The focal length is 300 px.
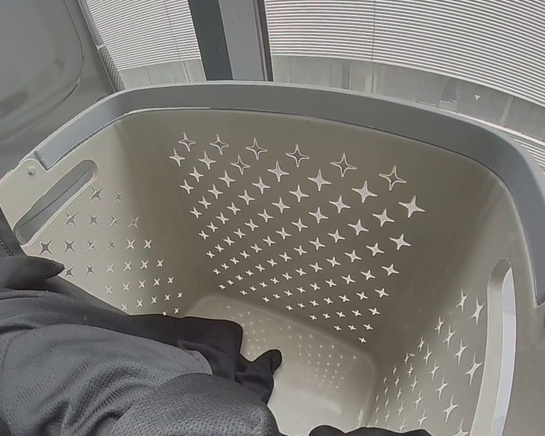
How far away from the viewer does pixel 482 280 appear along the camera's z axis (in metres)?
0.166

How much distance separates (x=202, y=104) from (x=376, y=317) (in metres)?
0.297

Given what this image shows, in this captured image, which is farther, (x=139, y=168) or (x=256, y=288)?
(x=256, y=288)

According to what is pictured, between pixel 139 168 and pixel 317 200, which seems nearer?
pixel 317 200

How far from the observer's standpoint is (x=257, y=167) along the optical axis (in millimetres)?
292

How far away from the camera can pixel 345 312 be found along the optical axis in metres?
0.371

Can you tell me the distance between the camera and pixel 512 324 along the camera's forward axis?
116 mm

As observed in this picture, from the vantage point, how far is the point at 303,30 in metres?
0.607

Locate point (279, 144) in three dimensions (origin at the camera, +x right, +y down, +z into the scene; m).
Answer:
(0.006, -0.063, 0.264)

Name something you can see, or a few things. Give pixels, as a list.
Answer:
- black garment (131, 405)

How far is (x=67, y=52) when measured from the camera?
1.449 ft

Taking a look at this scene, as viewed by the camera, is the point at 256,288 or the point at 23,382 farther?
the point at 256,288

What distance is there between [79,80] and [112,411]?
57.9cm

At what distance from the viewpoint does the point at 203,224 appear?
1.265 ft

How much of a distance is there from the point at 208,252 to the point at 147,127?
0.633ft

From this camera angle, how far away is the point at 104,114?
284mm

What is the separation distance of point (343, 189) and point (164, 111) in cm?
18.8

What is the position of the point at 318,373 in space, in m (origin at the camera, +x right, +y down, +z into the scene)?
(0.070, 0.217, 0.387)
